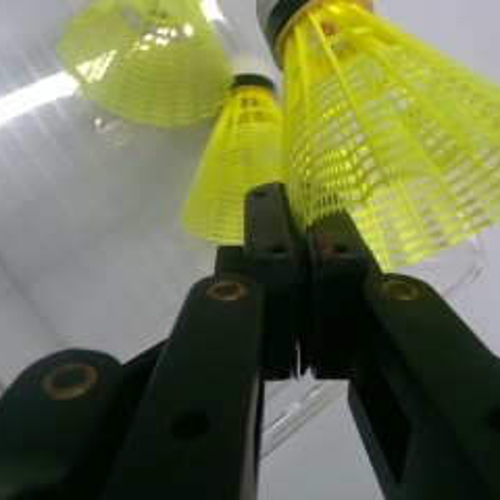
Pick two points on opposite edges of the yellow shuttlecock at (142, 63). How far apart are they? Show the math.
Actual size ≈ 7.0 cm
Endpoints: (65, 63), (226, 63)
Size in the image = 226 - 65 = 161 px
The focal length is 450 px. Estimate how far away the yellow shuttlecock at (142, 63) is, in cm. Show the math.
Distance = focal length * actual size / size in the image = 450 * 7.0 / 161 = 19.6 cm
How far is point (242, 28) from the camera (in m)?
0.225
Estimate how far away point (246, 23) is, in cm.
22.5
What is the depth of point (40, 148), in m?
0.198
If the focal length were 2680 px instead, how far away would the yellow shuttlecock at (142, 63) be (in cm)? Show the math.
Distance = focal length * actual size / size in the image = 2680 * 7.0 / 161 = 116.5 cm
